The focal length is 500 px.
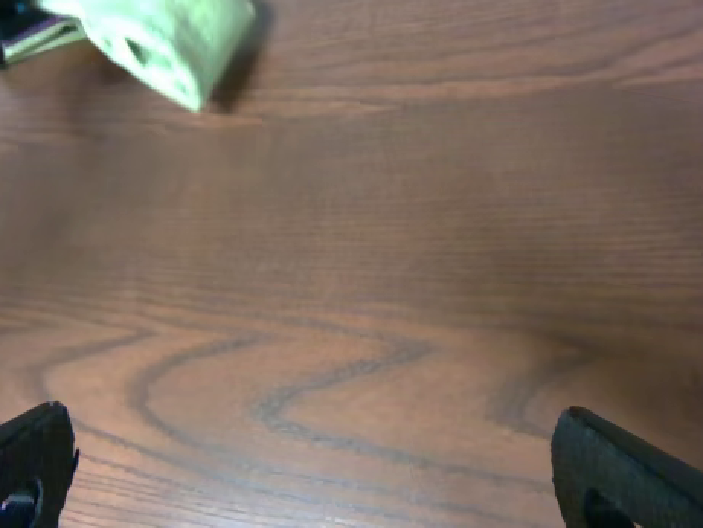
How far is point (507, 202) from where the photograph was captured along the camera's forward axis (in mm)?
320

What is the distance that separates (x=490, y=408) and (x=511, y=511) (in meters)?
0.050

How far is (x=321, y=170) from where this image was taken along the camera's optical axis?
36.3cm

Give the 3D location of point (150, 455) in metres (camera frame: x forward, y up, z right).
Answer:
(0.303, -0.122, -0.128)

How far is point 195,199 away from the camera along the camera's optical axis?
14.98 inches

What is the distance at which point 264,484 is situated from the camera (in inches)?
11.07

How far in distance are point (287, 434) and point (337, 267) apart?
0.357 feet

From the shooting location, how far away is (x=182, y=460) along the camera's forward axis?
0.976 feet

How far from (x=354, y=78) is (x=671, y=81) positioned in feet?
0.694

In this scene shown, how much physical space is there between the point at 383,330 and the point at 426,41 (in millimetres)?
234

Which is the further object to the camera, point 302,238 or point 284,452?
point 302,238

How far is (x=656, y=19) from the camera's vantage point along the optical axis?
0.351 meters

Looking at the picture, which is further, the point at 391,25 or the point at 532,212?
the point at 391,25

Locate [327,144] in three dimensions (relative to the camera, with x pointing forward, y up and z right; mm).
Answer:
(372, 90, -19)

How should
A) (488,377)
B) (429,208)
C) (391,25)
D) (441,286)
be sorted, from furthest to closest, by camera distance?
1. (391,25)
2. (429,208)
3. (441,286)
4. (488,377)

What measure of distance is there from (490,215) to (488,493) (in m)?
0.160

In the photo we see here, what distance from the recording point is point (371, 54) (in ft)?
1.309

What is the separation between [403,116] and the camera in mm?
366

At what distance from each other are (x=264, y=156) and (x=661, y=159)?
0.860 ft

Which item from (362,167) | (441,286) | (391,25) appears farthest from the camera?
(391,25)

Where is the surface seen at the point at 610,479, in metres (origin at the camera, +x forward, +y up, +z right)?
(0.081, -0.034, 0.040)

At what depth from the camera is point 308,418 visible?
0.291 metres
